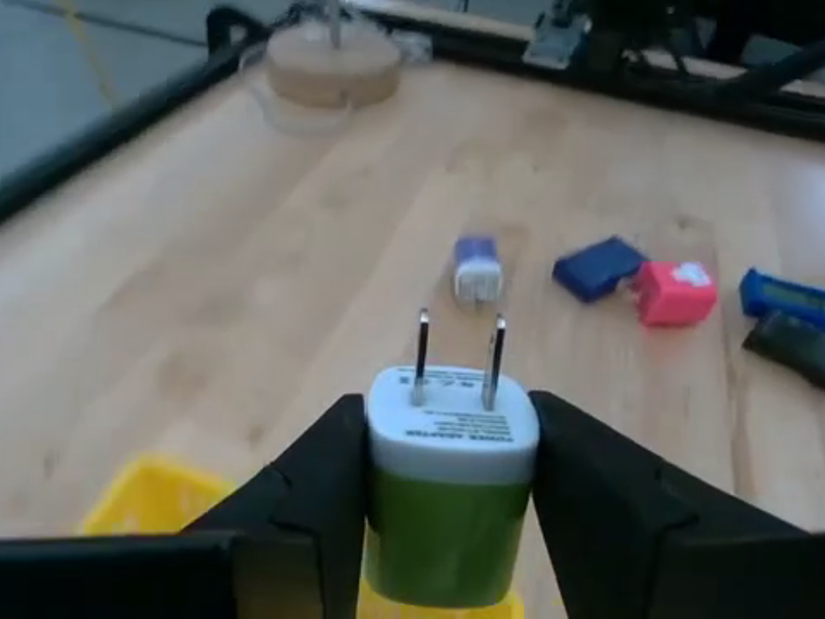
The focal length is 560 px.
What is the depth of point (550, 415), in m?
0.093
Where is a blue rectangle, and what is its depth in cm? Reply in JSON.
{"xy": [820, 306], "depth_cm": 36.3}
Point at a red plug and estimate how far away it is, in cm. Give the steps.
Location: (671, 284)
Edge pixels: (673, 263), (673, 325)
Size in the image = 325 − 263 = 62 px
Real size ≈ 4.0 cm
Depth = focal length × real size / size in the image = 560 × 4.0 / 62 = 36.1 cm
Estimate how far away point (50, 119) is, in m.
2.212
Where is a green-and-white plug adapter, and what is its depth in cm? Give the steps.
Location: (452, 422)
Edge pixels: (372, 459), (533, 459)
Size in the image = 533 − 372 = 161 px
Real size ≈ 2.6 cm
Depth = focal length × real size / size in the image = 560 × 2.6 / 161 = 9.0 cm
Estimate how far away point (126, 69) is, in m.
2.585
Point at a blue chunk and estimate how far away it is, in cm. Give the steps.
Location: (590, 272)
Edge pixels: (589, 247), (612, 292)
Size in the image = √((612 − 589)² + (292 − 247)²) = 51 px
Real size ≈ 3.5 cm
Depth = focal length × real size / size in the image = 560 × 3.5 / 51 = 38.4 cm
